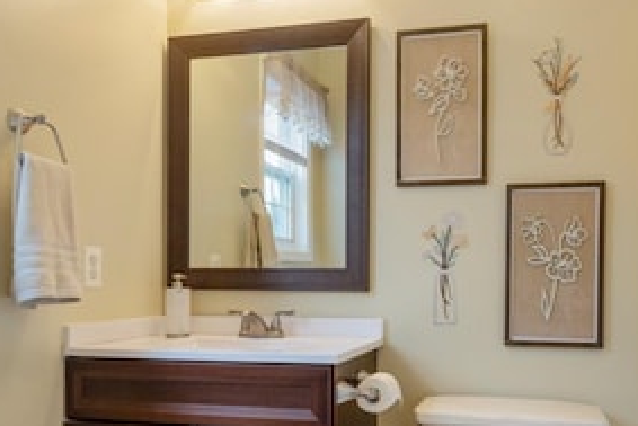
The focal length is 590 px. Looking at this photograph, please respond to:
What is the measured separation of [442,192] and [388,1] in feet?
2.24

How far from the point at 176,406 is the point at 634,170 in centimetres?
151

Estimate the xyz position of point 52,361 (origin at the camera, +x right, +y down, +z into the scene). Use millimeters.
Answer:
(-730, 426, 1711)

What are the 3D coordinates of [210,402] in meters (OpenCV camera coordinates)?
(-0.28, 0.52, 1.59)

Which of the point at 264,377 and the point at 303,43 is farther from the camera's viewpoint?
the point at 303,43

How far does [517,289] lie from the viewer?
5.92 feet

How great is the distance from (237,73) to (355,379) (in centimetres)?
117

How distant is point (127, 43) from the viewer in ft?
6.89

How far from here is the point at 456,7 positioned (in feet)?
6.53

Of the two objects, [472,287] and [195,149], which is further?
[195,149]

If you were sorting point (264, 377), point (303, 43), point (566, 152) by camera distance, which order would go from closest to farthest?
1. point (264, 377)
2. point (566, 152)
3. point (303, 43)

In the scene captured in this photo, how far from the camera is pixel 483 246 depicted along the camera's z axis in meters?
1.87

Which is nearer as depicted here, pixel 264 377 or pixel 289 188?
pixel 264 377

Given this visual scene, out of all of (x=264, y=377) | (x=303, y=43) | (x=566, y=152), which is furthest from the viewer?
(x=303, y=43)

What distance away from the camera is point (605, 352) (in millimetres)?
1702

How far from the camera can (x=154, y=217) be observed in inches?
86.0

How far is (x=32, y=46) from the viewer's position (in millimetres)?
1728

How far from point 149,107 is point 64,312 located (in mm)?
790

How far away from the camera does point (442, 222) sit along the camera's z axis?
1921mm

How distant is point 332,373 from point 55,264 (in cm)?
75

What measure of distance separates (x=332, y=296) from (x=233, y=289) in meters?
0.37

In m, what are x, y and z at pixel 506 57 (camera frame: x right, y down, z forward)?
(0.62, -0.49, 1.92)

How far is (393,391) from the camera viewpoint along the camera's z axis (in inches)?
62.7
